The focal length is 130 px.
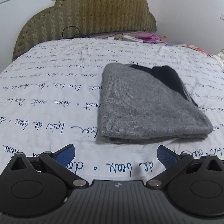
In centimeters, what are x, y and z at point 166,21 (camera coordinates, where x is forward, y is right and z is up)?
(163.7, 89.8, 155.8)

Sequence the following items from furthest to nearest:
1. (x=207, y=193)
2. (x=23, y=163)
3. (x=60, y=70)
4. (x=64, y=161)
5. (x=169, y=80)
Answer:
(x=60, y=70)
(x=169, y=80)
(x=64, y=161)
(x=23, y=163)
(x=207, y=193)

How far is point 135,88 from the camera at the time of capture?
0.848 feet

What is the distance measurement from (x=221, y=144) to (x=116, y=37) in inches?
40.46

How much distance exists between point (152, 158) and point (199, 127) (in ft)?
0.323

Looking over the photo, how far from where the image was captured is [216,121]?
0.237 metres

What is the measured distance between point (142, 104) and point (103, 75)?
0.165m

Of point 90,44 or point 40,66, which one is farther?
point 90,44

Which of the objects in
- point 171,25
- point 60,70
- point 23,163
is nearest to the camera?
point 23,163

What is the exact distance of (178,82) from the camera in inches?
11.06

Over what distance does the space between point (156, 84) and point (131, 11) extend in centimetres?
154.6

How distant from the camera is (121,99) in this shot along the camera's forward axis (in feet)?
0.763

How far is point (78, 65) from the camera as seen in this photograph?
405mm

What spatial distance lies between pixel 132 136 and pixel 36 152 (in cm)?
15.3

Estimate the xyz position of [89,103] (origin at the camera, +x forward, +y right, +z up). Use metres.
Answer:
(0.263, -0.046, 0.018)

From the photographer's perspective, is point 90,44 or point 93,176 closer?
point 93,176

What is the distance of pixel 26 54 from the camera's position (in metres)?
0.517

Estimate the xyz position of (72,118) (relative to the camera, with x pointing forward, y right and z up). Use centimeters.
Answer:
(23.1, -7.3, -1.1)

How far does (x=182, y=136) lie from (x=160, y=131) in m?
0.050

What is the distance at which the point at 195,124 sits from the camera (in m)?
0.184

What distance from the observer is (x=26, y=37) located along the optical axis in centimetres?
66.0

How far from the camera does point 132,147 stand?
0.608 ft
